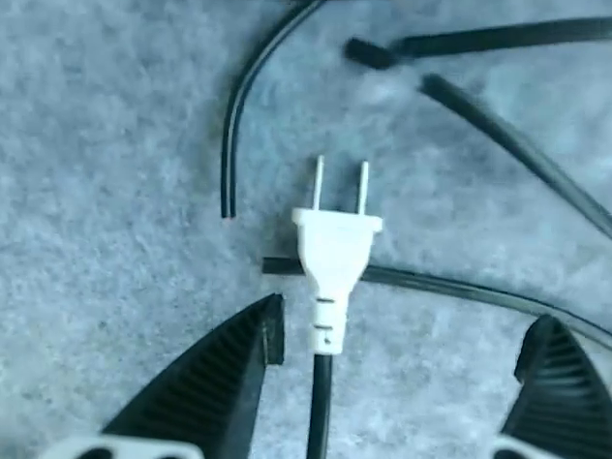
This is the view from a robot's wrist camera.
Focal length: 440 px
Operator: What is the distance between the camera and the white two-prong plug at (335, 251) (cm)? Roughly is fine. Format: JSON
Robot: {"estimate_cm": 12}
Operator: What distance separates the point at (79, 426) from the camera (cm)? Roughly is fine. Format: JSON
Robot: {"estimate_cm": 15}
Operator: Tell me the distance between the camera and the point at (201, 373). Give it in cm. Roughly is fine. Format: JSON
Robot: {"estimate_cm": 9}
